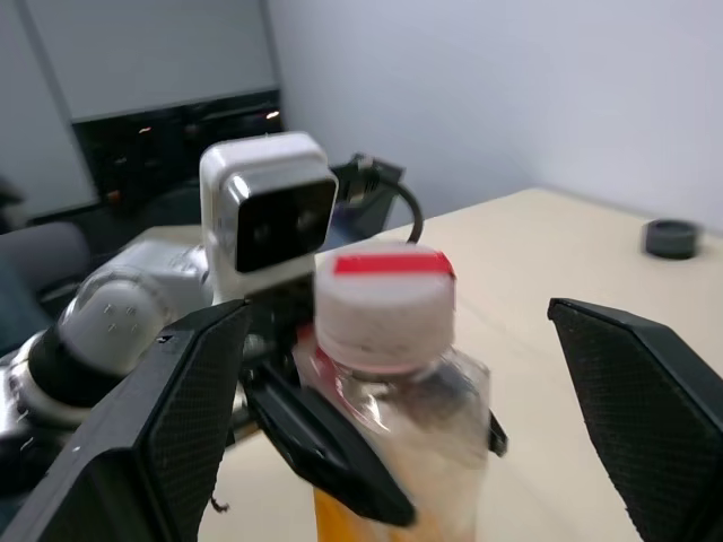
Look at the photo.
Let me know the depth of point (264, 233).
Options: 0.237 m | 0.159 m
0.159 m
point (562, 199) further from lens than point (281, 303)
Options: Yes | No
Yes
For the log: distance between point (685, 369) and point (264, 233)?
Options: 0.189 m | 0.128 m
0.128 m
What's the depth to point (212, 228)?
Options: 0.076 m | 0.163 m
0.163 m
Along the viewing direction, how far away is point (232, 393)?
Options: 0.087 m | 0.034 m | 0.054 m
0.087 m
